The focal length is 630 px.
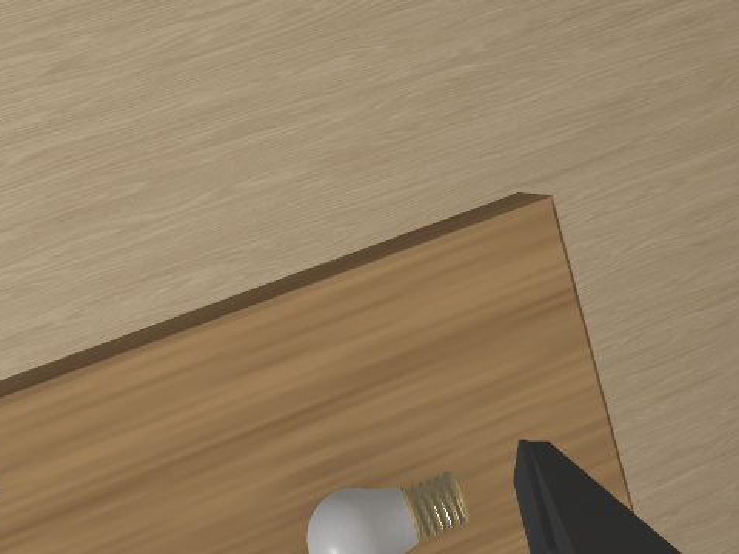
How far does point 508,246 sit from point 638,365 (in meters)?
1.16

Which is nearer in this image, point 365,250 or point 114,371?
point 114,371

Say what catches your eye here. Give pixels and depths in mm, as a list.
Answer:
- bulb [385,517]: 186 mm

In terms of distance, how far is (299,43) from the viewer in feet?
3.33

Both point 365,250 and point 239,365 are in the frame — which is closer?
point 239,365

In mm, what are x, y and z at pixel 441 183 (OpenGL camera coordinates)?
(124, 161, -1098)

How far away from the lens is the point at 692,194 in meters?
1.20

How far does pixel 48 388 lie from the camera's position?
0.599 ft

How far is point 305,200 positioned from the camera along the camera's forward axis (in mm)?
1058

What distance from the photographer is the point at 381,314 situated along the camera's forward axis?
198 millimetres

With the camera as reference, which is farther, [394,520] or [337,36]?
[337,36]

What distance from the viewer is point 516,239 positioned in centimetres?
20.2

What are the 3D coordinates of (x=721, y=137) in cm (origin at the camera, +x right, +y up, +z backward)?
(65.8, 26.1, -118.6)

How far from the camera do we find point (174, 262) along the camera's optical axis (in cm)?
103.5

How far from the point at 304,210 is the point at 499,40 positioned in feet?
1.44

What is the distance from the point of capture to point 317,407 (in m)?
0.20

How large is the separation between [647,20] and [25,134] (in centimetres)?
105.0

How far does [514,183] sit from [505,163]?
0.04 meters
